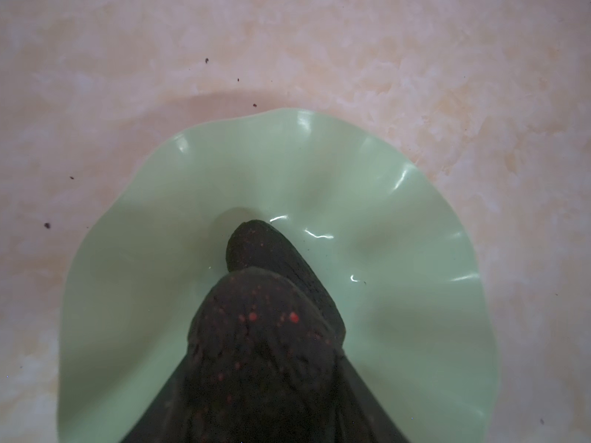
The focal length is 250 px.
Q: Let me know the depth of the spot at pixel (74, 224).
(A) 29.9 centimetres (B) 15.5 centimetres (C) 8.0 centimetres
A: B
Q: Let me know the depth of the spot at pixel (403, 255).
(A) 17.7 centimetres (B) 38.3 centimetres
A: A
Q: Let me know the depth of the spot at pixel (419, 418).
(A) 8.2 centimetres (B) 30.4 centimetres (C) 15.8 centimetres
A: C
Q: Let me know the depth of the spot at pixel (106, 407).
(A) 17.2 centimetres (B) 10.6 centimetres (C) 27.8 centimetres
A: B
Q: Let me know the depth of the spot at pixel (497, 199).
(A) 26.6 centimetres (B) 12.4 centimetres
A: A
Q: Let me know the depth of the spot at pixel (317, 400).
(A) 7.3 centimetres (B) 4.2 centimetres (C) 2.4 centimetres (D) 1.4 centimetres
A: A
